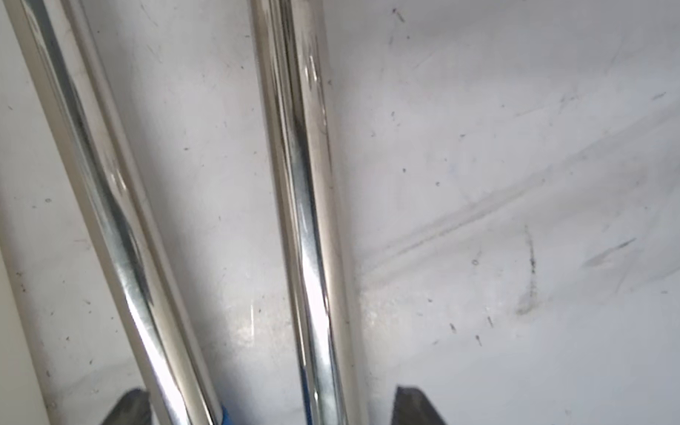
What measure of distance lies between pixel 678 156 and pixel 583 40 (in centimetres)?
4.6

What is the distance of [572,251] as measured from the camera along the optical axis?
0.178 metres

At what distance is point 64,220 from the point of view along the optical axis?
7.01 inches

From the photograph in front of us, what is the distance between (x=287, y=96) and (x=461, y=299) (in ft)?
0.297

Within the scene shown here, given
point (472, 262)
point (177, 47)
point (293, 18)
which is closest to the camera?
point (293, 18)

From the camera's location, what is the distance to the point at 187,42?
159 millimetres

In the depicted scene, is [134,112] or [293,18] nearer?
[293,18]

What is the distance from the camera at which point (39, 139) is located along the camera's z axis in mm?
168

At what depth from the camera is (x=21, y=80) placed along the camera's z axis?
0.530 ft

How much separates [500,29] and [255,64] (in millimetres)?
76

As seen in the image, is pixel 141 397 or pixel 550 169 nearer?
pixel 141 397

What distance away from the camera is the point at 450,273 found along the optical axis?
181 millimetres

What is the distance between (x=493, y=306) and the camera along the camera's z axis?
0.185 metres

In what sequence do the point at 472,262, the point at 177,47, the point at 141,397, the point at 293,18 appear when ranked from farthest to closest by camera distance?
the point at 472,262
the point at 177,47
the point at 293,18
the point at 141,397

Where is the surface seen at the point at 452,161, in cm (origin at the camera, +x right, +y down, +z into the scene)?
(3.6, -1.7, 16.9)

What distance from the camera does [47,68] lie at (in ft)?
0.460

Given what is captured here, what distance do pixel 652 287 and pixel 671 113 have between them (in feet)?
0.175

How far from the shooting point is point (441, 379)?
194mm

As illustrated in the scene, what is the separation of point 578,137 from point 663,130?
0.081 ft

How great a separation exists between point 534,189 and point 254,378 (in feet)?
0.389

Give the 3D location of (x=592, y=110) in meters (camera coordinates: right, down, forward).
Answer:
(0.077, -0.031, 0.164)

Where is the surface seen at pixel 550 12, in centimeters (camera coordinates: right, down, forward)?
(6.3, -5.7, 15.4)

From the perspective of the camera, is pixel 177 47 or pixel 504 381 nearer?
pixel 177 47
